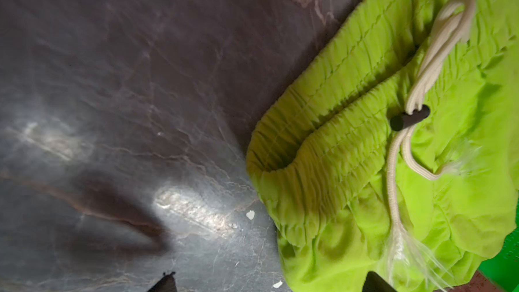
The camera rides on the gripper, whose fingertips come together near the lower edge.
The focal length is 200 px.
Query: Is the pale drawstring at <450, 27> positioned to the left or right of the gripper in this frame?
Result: With respect to the fingers, the pale drawstring at <450, 27> is located on the right.
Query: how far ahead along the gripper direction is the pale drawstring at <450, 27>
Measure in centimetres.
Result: Only counting the approach direction, the pale drawstring at <450, 27> is forward of the fingertip plane by 5.9 centimetres.
